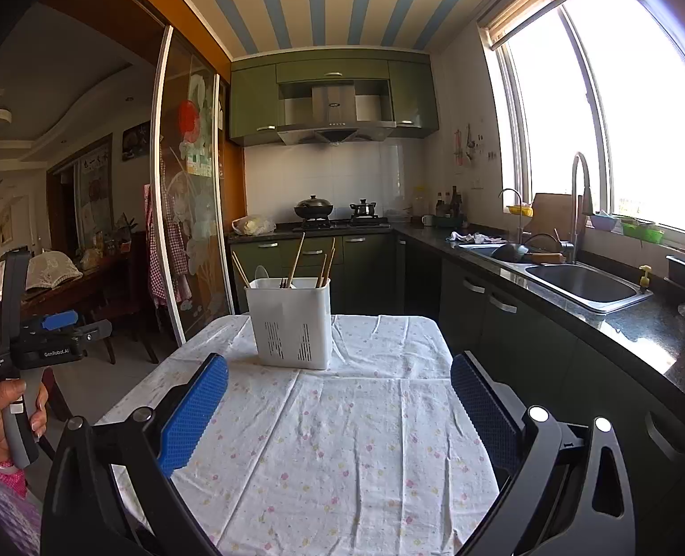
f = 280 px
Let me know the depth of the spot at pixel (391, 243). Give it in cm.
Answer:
Estimated at 204.5 cm.
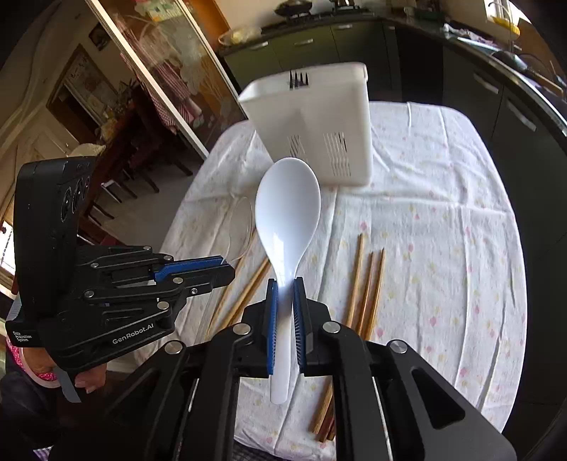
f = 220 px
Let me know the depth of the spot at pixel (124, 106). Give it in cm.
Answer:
Estimated at 149.0 cm.
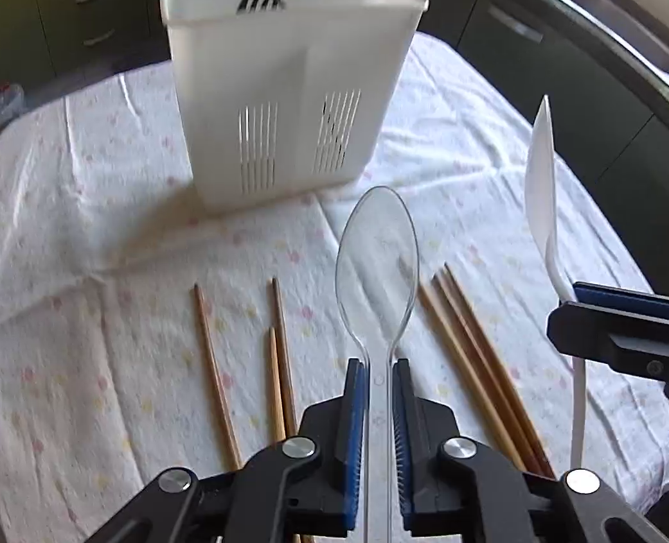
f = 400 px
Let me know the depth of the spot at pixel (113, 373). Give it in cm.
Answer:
Estimated at 21.7 cm.
